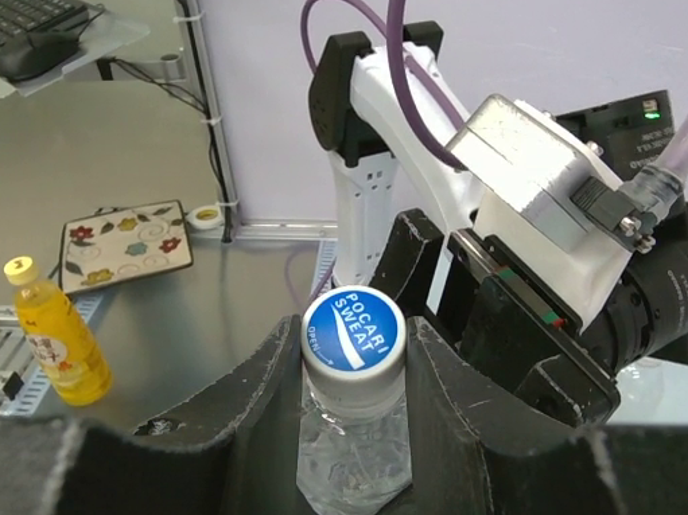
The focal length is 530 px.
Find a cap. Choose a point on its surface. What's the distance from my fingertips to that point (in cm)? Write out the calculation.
Where the fingertips would meet: at (355, 324), depth ≈ 14.9 cm
Cap: at (352, 335), depth ≈ 13.6 cm
Forward = object depth - fingertip depth = 13.6 - 14.9 = -1.3 cm
Right of the fingertips ≈ -0.1 cm
Down from the fingertips ≈ 0.1 cm
Distance = √(forward² + right² + down²) = √((-1.3)² + (-0.1)² + 0.1²) = 1.3 cm
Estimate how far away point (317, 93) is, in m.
0.443
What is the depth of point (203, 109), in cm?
83.4
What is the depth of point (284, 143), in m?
0.888
